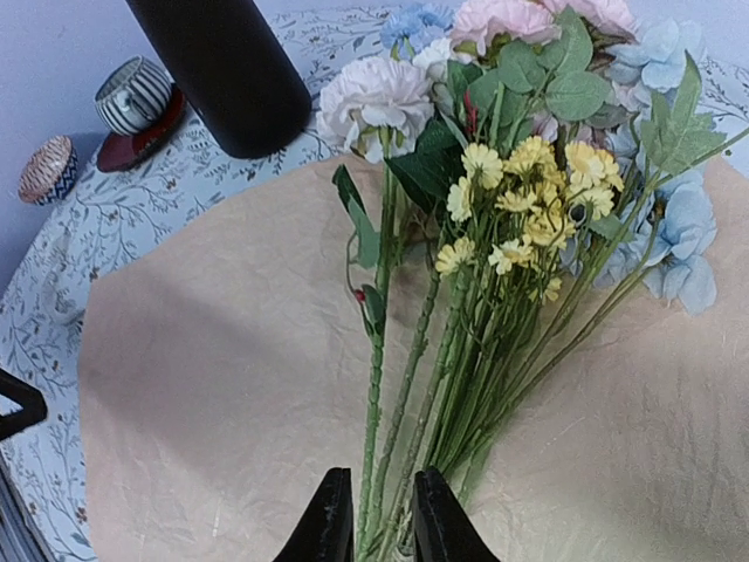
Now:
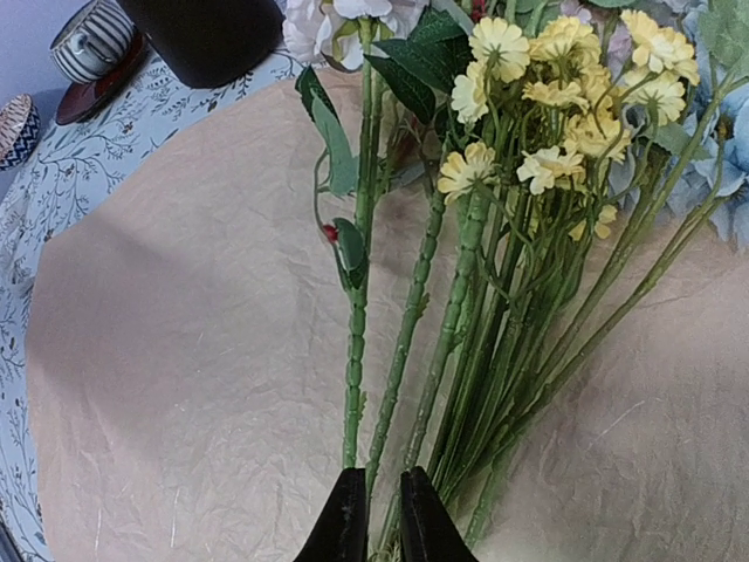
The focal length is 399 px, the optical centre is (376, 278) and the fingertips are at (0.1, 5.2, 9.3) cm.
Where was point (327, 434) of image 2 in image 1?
[350, 441]
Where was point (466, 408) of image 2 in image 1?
[451, 418]
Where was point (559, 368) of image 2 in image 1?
[518, 391]
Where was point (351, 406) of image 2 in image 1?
[372, 417]
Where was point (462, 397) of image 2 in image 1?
[448, 411]
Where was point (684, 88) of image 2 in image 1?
[613, 192]
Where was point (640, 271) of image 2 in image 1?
[583, 323]
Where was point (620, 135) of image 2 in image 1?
[562, 230]
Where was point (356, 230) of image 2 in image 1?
[377, 293]
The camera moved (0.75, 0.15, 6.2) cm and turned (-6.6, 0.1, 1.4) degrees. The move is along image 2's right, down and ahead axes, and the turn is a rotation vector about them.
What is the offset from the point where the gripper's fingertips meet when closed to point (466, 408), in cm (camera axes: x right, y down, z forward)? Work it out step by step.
Same point in image 1: (451, 418)
Lens distortion: too large to triangulate
Depth ≈ 12.4 cm
Right of the camera ≈ 2.9 cm
Down from the camera ≈ 4.2 cm
Offset = (right, down, depth) - fingertips = (2.9, 4.2, 12.4) - (0.1, 5.2, 9.3) = (2.8, -1.0, 3.1) cm
Between the fingers? no
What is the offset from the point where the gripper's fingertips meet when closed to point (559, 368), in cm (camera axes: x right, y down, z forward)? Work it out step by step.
Same point in image 1: (518, 391)
Lens distortion: too large to triangulate
Depth ≈ 13.1 cm
Right of the camera ≈ 6.6 cm
Down from the camera ≈ 3.2 cm
Offset = (right, down, depth) - fingertips = (6.6, 3.2, 13.1) - (0.1, 5.2, 9.3) = (6.5, -2.0, 3.8) cm
Between the fingers? no
